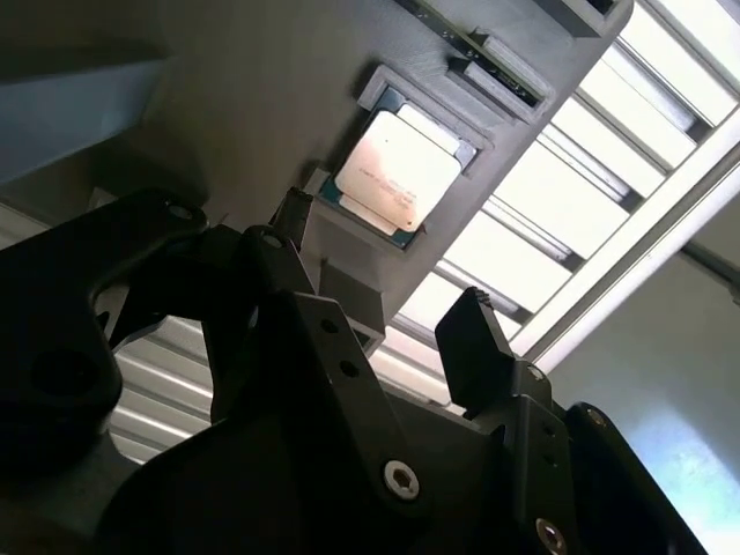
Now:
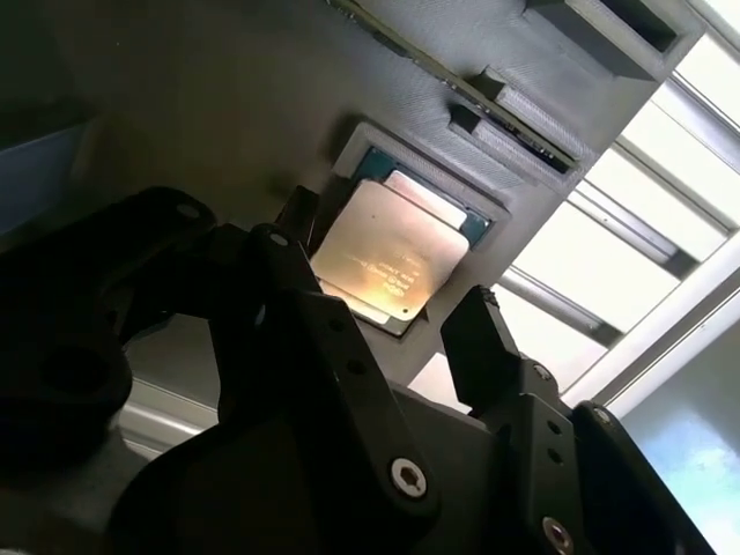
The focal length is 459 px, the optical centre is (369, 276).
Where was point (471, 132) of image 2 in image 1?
[463, 73]
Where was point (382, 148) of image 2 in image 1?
[396, 86]
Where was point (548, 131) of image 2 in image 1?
[521, 72]
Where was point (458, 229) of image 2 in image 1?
[452, 155]
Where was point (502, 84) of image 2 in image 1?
[487, 35]
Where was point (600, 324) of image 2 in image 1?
[568, 255]
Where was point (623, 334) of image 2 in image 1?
[585, 260]
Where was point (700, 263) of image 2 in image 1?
[645, 199]
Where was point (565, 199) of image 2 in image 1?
[537, 138]
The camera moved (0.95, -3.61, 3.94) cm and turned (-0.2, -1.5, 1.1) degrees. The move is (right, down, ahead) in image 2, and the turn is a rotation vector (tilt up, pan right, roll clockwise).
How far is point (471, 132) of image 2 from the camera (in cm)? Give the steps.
Match in image 1: (463, 73)
Lens distortion: small
With the camera's turn undone = (463, 73) rotated by (0.2, 1.5, -1.1) degrees = (472, 68)
Disparity in y = 68 - 132 = -64 px
Pixels from centre = 68 - 276 = -208 px
Depth = (focal length * move down - pixels from centre * move ahead) / disparity = (459 * (-3.61) - (-208) * 3.94) / (-64) = (-1656.99 - (-819.52)) / (-64) = -837.47 / (-64) = 13.1 cm
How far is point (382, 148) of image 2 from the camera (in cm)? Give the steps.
Match in image 1: (396, 86)
Lens distortion: small
With the camera's turn undone = (396, 86) rotated by (0.2, 1.5, -1.1) degrees = (404, 83)
Disparity in y = 83 - 148 = -65 px
Pixels from centre = 83 - 276 = -193 px
Depth = (focal length * move down - pixels from centre * move ahead) / disparity = (459 * (-3.61) - (-193) * 3.94) / (-65) = (-1656.99 - (-760.42)) / (-65) = -896.57 / (-65) = 13.8 cm
